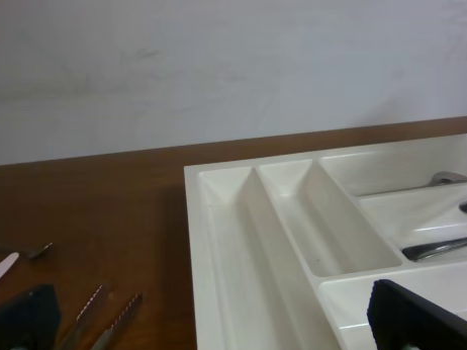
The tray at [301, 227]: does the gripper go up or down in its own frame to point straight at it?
down
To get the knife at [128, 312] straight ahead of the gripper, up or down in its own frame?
down
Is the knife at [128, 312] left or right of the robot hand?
left
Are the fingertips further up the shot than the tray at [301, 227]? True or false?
false
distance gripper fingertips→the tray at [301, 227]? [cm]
31.3 centimeters
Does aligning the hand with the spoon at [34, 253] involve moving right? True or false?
false
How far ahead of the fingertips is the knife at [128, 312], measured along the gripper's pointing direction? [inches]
5.8 inches
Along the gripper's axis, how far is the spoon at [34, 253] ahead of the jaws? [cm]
23.4 centimeters
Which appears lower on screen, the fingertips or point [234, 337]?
point [234, 337]
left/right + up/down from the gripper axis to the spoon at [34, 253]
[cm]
21.1 centimeters left, 16.8 centimeters down
